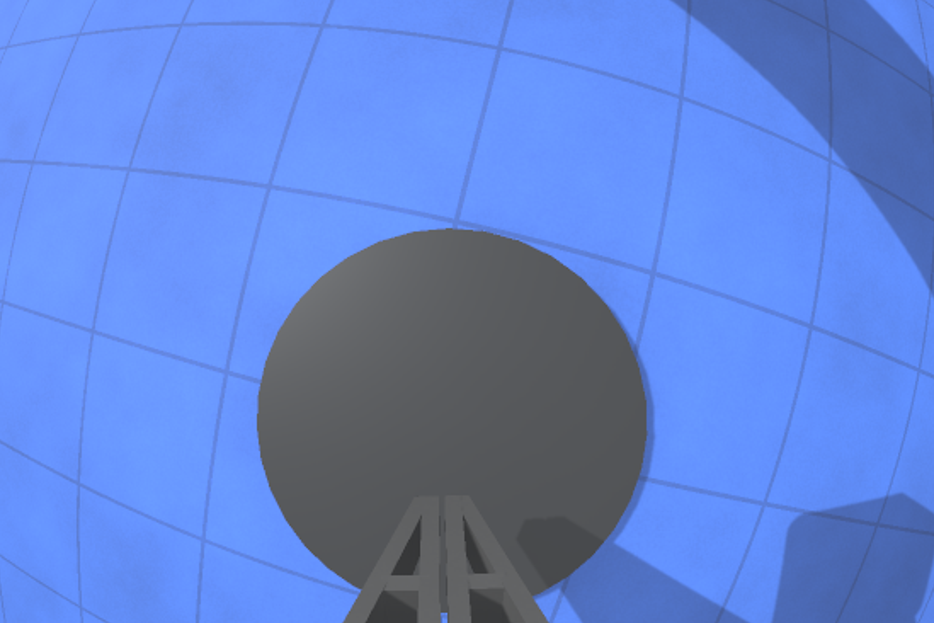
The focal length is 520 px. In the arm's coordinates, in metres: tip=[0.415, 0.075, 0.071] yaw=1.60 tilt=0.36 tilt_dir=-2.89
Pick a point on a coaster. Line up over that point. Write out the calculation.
Coaster: at (453, 404)
Where the gripper would land: (450, 474)
Offset right in the image ~ 0.000 m
Offset up in the image ~ 0.017 m
Image right, in the arm's axes = (cos(yaw), sin(yaw)) = (cos(1.60), sin(1.60)) = (-0.029, 1.000)
Image up, in the arm's axes = (-sin(yaw), cos(yaw)) = (-1.000, -0.029)
Move = offset right * image right + offset up * image up = 0.000 * (-0.029, 1.000) + 0.017 * (-1.000, -0.029) = (-0.017, 0.000) m
Goal = tip + move = (0.415, 0.075) + (-0.017, 0.000) = (0.398, 0.075) m
Distance to move = sqrt((-0.017)**2 + 0.000**2) = 0.017 m
Lined up to begin with (within 0.02 m)? 0.017 < 0.02, so yes
